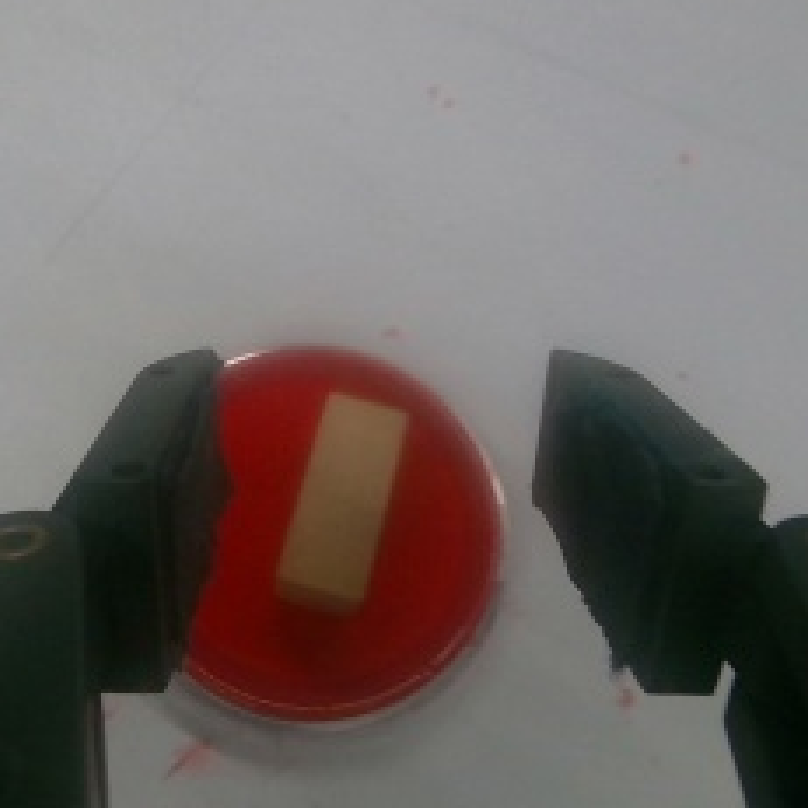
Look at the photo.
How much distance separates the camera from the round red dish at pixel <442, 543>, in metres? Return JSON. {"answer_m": 0.151}
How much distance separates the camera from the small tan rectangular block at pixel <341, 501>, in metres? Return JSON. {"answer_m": 0.131}
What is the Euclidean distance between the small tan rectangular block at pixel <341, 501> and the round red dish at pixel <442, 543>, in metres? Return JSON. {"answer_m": 0.031}
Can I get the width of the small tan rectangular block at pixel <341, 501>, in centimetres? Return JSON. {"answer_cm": 1.4}
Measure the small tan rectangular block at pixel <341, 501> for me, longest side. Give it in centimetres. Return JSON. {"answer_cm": 3.8}
